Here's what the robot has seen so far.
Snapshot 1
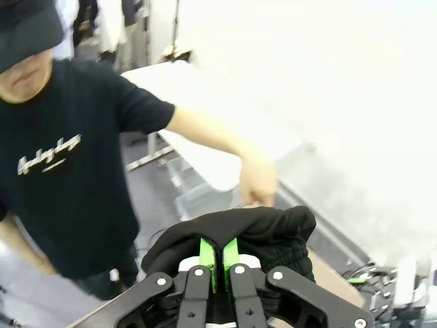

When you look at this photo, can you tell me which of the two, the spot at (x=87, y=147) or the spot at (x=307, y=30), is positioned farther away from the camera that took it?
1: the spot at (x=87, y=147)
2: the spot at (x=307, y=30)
2
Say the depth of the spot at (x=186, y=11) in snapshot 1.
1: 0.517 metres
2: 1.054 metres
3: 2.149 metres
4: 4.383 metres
3
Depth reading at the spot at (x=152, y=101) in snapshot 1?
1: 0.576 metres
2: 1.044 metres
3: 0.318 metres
1
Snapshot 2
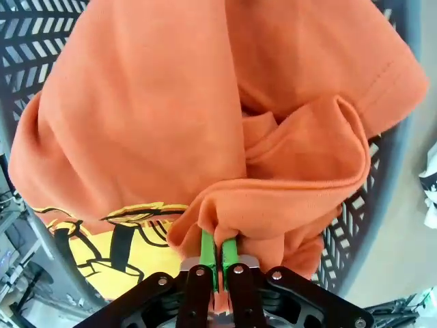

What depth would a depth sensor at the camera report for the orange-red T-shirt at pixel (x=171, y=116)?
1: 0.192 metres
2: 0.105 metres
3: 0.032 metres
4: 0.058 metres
2
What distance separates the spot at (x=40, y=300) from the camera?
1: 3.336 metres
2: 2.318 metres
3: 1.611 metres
2
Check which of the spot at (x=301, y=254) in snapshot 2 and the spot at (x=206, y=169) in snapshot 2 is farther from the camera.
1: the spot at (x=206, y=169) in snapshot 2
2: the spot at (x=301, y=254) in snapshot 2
2
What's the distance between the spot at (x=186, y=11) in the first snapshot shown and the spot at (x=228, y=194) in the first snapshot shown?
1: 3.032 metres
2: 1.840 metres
2
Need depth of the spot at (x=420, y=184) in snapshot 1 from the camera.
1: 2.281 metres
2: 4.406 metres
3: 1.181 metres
3
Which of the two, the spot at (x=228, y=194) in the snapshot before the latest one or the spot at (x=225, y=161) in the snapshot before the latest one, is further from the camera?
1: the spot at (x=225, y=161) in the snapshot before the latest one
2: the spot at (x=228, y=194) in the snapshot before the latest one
2
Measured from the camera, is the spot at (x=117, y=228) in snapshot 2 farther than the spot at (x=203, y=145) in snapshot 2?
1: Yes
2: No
1
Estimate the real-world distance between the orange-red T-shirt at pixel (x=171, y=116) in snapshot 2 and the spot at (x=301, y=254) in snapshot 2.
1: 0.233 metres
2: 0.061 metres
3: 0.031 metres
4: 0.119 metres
4
